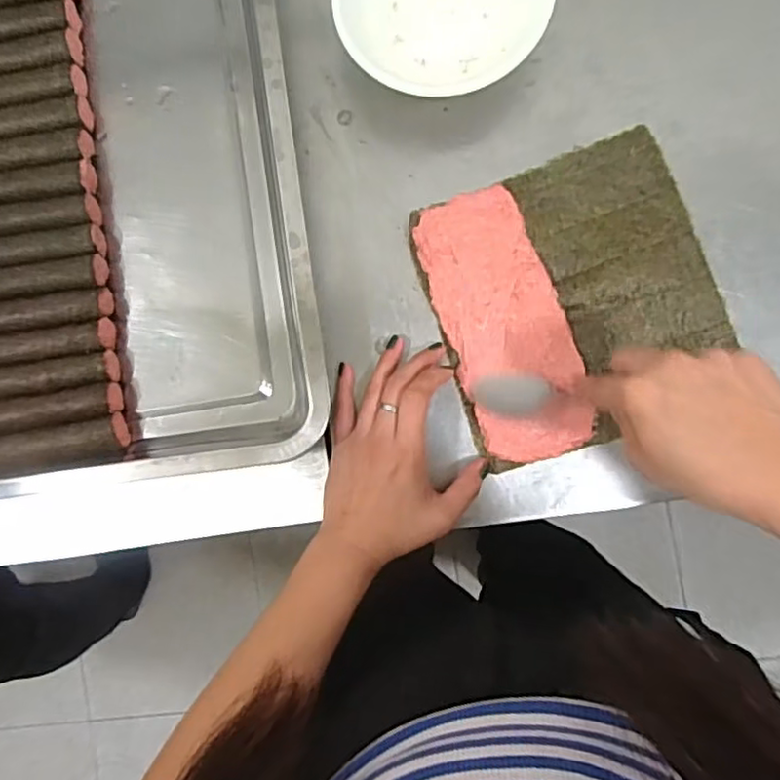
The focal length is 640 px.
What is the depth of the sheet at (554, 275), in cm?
44.9
